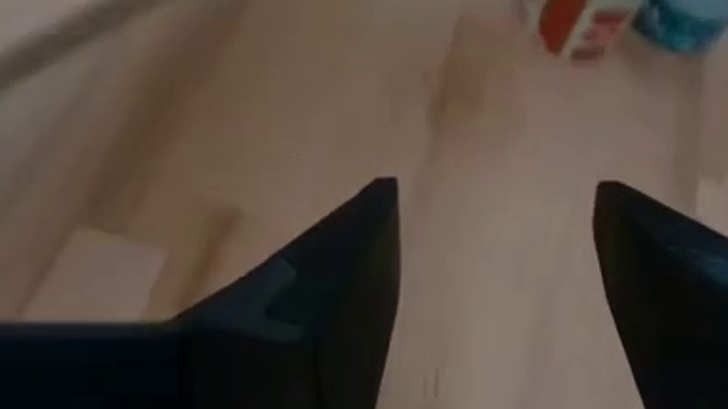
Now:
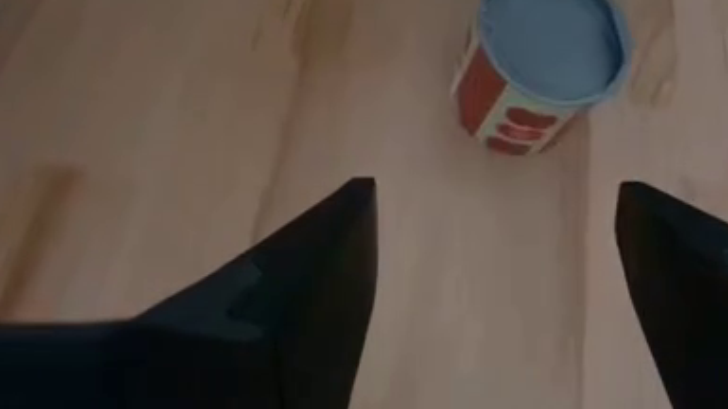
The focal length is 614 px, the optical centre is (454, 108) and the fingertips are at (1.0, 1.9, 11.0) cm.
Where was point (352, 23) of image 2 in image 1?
[482, 94]
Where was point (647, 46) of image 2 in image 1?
out of view
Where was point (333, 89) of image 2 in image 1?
[462, 156]
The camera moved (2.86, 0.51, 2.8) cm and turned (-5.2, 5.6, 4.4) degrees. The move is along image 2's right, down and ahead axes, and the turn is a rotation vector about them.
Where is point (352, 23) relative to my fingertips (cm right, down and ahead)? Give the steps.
Same point in image 1: (482, 94)
Lens distortion: small
Without the rotation = (482, 94) rotated by (5.2, -5.6, -4.4) degrees = (419, 38)
Parallax in x = 419 − 352 = 67 px
Pixels from centre = 419 − 454 = -35 px
Depth = (focal length × move right − pixels from centre × move ahead) / parallax = (614 × 2.86 − (-35) × 2.8) / 67 = (1756.04 − (-98)) / 67 = 1854.04 / 67 = 27.7 cm
Right of the camera = (x − centre x) × depth / focal length = (352 − 454) × 27.7 / 614 = -4.6 cm
Down from the camera = (y − centre y) × depth / focal length = (23 − 108) × 27.7 / 614 = -3.8 cm
From the fingertips = (right, down, depth) − fingertips = (-4.6, -3.8, 27.7) − (1.0, 1.9, 11.0) = (-5.6, -5.7, 16.7) cm
Between the fingers? no
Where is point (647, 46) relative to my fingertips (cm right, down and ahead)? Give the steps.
Same point in image 1: out of view, so can't triangulate
Depth by eye ≈ 31.7 cm
Right of the camera = (x − centre x) × depth / focal length = (647 − 454) × 31.7 / 614 = 10.0 cm
Down from the camera = (y − centre y) × depth / focal length = (46 − 108) × 31.7 / 614 = -3.2 cm
From the fingertips = (right, down, depth) − fingertips = (10.0, -3.2, 31.7) − (1.0, 1.9, 11.0) = (9.0, -5.1, 20.7) cm
Between the fingers? no
